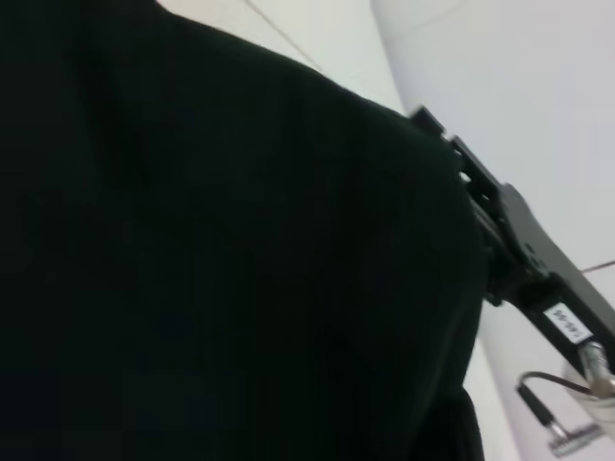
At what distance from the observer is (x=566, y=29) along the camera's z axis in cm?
66.2

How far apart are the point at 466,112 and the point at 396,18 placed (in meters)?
0.160

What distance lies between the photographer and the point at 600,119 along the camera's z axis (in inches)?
25.18

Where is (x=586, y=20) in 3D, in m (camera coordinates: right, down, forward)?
(0.316, -0.236, 0.654)

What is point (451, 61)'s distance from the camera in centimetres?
71.9

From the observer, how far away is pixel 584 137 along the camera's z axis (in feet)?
2.116

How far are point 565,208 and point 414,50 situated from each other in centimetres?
26.8

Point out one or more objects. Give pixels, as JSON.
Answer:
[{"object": "black cloth", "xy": [212, 250]}]

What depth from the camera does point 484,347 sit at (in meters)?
0.672

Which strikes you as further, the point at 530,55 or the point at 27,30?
the point at 530,55

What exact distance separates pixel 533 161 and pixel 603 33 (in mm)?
155

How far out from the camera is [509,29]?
0.691 meters

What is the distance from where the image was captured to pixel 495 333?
669 mm

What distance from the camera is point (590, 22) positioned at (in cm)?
65.2

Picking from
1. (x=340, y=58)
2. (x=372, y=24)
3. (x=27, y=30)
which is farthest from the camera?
(x=372, y=24)

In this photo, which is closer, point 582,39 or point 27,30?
point 27,30

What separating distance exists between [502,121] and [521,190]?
0.280 ft

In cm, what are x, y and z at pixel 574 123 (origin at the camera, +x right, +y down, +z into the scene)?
(30.0, -12.1, 65.1)
